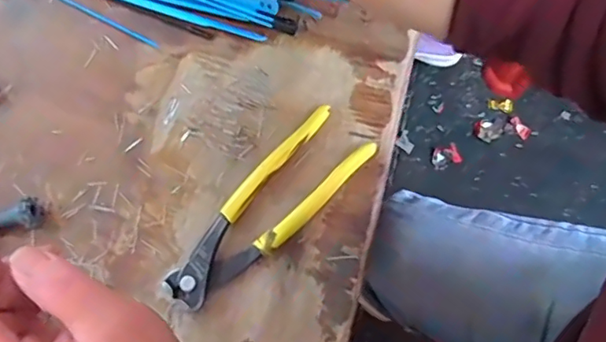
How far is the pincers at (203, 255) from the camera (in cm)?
36.2
